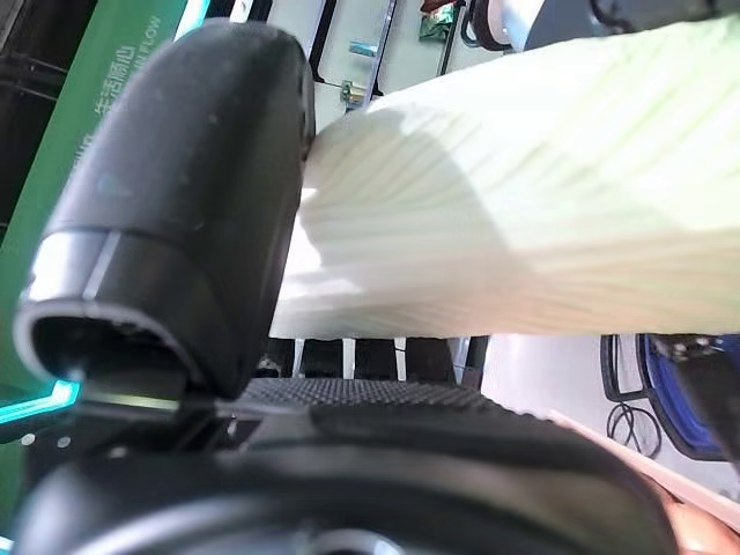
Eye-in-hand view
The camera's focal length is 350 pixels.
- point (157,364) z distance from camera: 2.2 in
